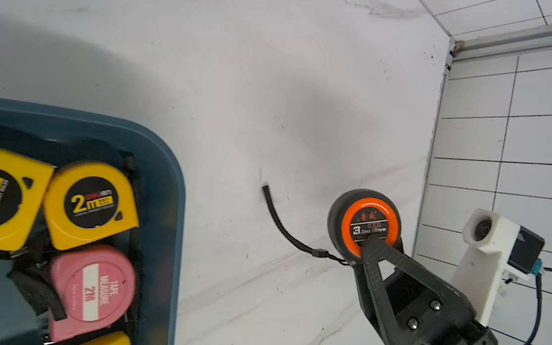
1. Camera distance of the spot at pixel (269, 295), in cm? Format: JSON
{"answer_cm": 40.8}
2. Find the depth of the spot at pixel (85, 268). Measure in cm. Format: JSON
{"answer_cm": 23.2}
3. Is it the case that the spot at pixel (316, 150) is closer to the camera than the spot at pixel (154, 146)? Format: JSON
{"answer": false}
